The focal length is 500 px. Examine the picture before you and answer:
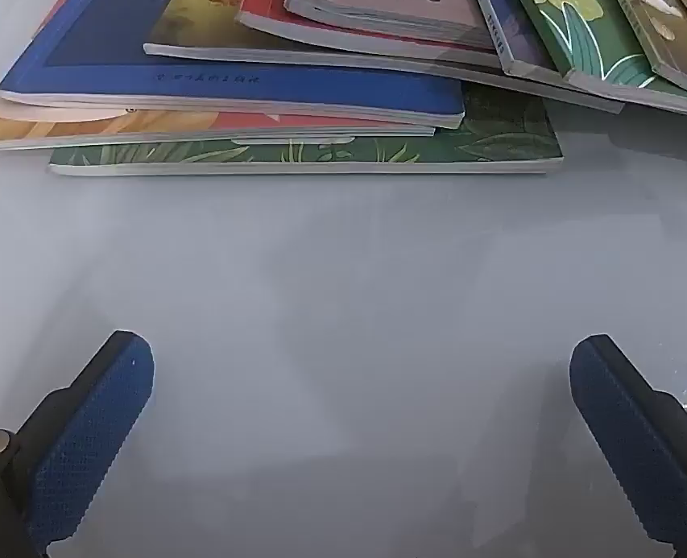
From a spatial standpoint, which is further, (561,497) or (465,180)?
(465,180)

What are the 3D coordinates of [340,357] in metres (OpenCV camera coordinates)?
(-0.001, 0.019, 0.119)

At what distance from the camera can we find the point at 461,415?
11.2 cm

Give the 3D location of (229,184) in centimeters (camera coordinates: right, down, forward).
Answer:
(-3.4, -2.7, 14.2)

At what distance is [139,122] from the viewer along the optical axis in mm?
141

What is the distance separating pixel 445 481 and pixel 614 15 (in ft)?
0.490

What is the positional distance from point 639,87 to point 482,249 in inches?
2.58

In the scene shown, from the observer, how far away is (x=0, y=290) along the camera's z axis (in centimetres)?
12.6

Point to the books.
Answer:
(379, 6)

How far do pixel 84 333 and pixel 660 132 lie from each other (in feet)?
0.665

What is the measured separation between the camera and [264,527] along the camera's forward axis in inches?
3.98

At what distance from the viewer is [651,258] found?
0.422ft

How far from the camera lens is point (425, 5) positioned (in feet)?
0.432

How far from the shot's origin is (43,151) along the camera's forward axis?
151 mm

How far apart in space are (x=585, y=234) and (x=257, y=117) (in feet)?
0.341

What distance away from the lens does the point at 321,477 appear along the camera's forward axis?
0.349ft

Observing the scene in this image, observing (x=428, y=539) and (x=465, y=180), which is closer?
(x=428, y=539)

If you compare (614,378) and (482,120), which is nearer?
(614,378)
